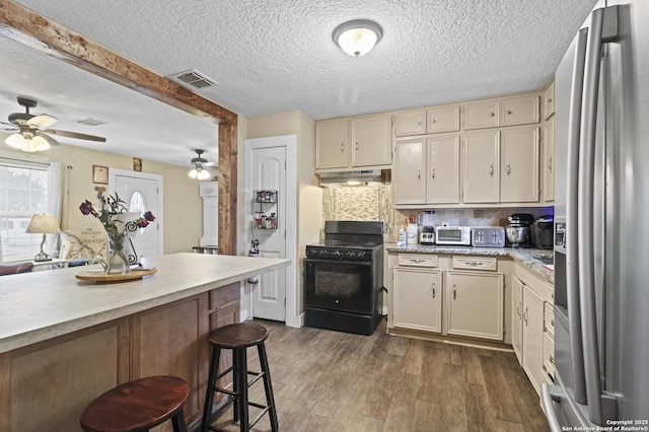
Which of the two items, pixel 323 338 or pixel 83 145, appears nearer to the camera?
pixel 323 338

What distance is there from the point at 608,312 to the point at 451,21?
74.9 inches

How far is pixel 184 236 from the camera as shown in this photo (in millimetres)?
6762

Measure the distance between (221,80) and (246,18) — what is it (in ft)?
3.16

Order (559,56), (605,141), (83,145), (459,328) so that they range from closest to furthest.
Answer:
(605,141) < (559,56) < (459,328) < (83,145)

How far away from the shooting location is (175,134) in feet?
14.3

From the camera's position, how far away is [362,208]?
3893mm

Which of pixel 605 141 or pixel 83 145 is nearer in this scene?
pixel 605 141

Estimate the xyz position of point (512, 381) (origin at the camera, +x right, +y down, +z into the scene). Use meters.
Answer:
(1.40, 1.24, 2.29)

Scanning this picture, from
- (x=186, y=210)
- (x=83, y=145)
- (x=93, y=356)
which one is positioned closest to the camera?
(x=93, y=356)

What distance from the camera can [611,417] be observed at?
2.02 feet

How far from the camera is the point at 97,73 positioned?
2.23m

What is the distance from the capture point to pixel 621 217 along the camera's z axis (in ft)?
1.91

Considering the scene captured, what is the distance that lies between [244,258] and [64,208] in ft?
14.5

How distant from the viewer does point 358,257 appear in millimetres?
3209

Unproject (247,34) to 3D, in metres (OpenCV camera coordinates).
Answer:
(-0.51, -1.21, 2.05)

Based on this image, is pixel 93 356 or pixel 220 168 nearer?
pixel 93 356

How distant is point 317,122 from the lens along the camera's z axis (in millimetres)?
3812

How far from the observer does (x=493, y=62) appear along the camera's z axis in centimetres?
238

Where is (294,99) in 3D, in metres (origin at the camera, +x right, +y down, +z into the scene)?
(-0.31, -1.20, 3.17)

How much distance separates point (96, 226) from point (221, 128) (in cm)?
336

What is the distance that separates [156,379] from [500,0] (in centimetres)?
252

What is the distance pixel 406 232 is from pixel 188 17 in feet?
9.22
